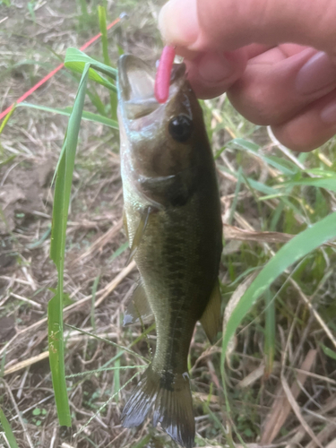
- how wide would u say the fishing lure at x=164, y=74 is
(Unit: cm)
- roughly 0.5 cm
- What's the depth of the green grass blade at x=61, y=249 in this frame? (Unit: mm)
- It's about 149 mm away.
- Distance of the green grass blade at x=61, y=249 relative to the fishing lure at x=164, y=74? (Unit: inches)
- ~3.0 in
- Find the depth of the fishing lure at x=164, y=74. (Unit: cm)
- Around 16.1 cm.
